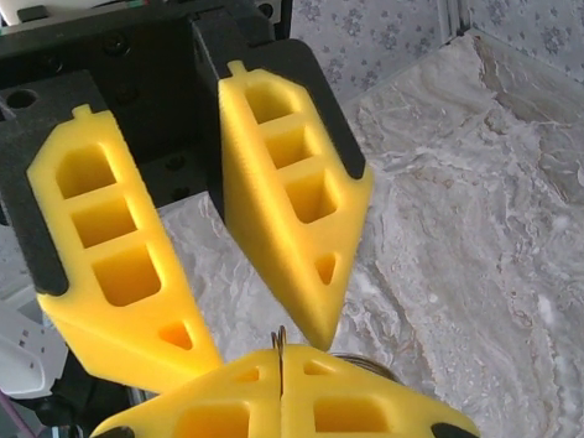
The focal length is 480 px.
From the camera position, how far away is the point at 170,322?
92 millimetres

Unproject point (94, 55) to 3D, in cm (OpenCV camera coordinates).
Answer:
(-4.9, -4.1, 11.5)

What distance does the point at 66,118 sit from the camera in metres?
0.101

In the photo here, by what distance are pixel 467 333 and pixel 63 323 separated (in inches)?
20.12

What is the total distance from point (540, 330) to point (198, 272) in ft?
1.442

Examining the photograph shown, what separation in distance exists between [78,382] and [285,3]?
0.503 m

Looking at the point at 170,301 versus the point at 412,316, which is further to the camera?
the point at 412,316

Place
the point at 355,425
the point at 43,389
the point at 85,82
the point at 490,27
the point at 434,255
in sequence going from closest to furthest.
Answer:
the point at 355,425, the point at 85,82, the point at 43,389, the point at 434,255, the point at 490,27

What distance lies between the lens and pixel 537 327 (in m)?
0.513

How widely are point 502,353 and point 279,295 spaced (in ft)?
1.509

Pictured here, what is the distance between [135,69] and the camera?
123 millimetres

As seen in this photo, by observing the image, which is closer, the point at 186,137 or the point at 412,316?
the point at 186,137

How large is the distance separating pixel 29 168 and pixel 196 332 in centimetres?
4.7

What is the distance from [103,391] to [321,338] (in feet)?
1.783

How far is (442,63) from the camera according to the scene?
0.789 m

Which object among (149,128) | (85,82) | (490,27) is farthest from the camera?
(490,27)

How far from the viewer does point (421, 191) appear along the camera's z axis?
25.90 inches

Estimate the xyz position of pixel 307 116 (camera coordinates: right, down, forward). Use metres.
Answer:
(0.004, -0.024, 0.114)

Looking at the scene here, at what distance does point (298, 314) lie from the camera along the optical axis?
0.112 metres

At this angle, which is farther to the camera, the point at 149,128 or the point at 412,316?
the point at 412,316

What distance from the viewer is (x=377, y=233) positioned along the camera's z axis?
64.2 cm

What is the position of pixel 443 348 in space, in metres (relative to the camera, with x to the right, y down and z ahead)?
(0.162, 0.138, 0.532)

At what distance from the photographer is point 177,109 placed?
0.456ft
